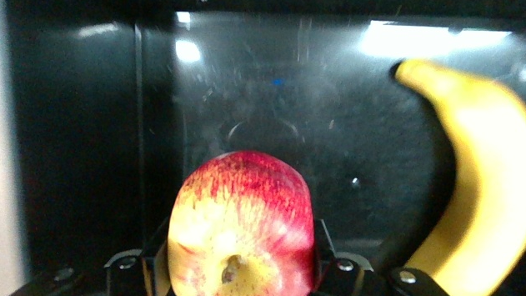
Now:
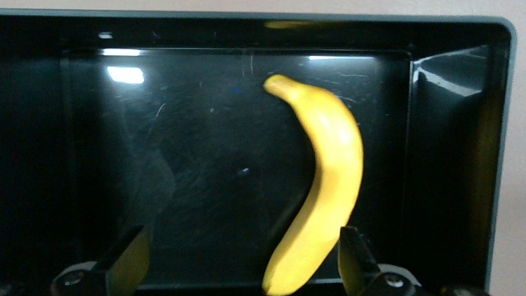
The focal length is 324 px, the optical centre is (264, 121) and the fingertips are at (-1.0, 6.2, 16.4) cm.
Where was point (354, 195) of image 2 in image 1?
out of view
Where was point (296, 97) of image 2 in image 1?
[446, 88]
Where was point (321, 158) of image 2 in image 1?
[477, 176]
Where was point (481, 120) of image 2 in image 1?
out of view
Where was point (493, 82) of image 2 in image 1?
out of view
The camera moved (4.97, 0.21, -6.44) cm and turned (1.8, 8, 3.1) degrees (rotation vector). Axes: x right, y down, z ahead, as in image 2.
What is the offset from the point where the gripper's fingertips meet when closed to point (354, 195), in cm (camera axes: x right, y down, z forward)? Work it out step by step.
Same point in image 1: out of view, so can't triangulate
Estimated depth ≈ 25.2 cm
Right of the camera = (x - centre x) × depth / focal length = (354 - 264) × 25.2 / 324 = 7.0 cm
Down from the camera = (y - centre y) × depth / focal length = (195 - 121) × 25.2 / 324 = 5.8 cm
Offset = (right, down, depth) - fingertips = (7.0, 5.8, 25.2) - (-1.0, 6.2, 16.4) = (8.0, -0.4, 8.8) cm
Between the fingers? no
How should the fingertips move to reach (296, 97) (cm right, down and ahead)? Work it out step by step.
Same point in image 1: (446, 88)
Lens distortion: small
Without the rotation = (446, 88) rotated by (-1.8, -8, -3.1) degrees = (388, 92)
Parallax in x = 388 - 296 = 92 px
Pixels from centre = 388 - 264 = 124 px
Depth = (focal length × move right - pixels from centre × move ahead) / parallax = (324 × 4.97 - 124 × (-6.44)) / 92 = (1610.28 - (-798.56)) / 92 = 2408.84 / 92 = 26.2 cm
Right of the camera = (x - centre x) × depth / focal length = (296 - 264) × 26.2 / 324 = 2.6 cm
Down from the camera = (y - centre y) × depth / focal length = (97 - 121) × 26.2 / 324 = -1.9 cm
Offset = (right, down, depth) - fingertips = (2.6, -1.9, 26.2) - (-1.0, 6.2, 16.4) = (3.6, -8.1, 9.8) cm
Between the fingers? no
